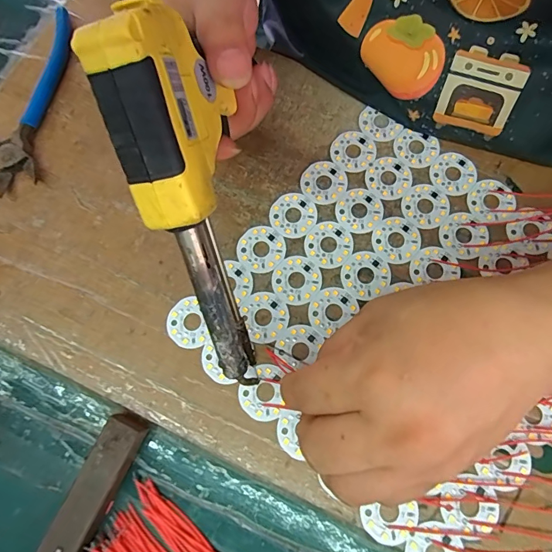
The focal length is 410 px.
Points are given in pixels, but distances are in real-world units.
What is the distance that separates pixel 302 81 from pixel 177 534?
0.967 feet

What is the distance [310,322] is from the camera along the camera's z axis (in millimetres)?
253

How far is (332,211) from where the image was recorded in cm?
26.6

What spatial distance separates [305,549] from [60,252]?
0.231 meters

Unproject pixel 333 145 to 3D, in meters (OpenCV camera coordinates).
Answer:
(0.040, -0.091, 0.275)

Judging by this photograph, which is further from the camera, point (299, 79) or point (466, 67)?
point (299, 79)

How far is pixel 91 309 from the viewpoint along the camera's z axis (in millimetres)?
271

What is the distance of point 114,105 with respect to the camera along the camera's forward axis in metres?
0.157

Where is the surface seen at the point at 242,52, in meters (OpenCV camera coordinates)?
(-0.015, -0.107, 0.190)

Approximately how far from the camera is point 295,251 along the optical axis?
0.867 ft

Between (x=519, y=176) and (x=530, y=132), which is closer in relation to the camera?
(x=530, y=132)

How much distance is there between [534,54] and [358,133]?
4.40 inches

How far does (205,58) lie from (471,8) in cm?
14.8

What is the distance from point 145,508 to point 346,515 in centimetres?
11.1

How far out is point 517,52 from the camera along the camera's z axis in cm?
21.0

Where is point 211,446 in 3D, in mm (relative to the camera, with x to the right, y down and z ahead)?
(-35, 96, 247)

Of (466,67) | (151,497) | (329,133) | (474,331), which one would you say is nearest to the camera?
(474,331)

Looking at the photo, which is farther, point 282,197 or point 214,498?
point 282,197

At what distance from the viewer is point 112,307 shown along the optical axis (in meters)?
0.270

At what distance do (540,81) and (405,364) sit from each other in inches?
7.05

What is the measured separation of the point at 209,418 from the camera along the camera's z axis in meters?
0.250

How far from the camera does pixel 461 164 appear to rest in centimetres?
26.2

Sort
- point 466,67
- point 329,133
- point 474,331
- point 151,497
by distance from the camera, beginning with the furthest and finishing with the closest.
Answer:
point 329,133 > point 151,497 > point 466,67 > point 474,331
